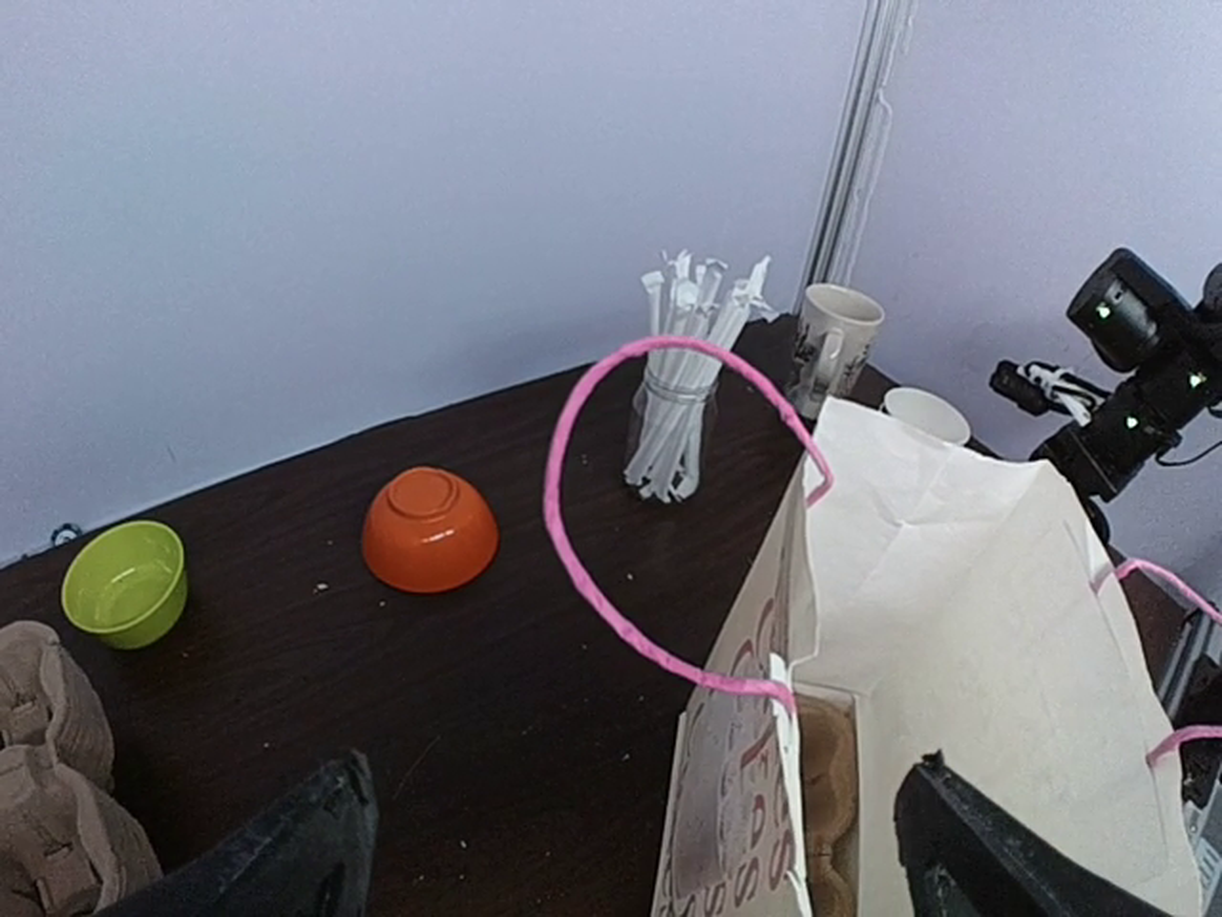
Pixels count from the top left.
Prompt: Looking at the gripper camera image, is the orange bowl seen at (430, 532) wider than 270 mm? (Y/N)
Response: N

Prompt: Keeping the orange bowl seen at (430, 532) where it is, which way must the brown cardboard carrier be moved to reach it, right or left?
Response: left

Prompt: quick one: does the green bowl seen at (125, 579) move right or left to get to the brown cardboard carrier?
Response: right

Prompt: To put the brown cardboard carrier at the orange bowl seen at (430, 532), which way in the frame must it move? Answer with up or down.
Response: up

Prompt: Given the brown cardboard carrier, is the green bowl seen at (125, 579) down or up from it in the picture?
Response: up

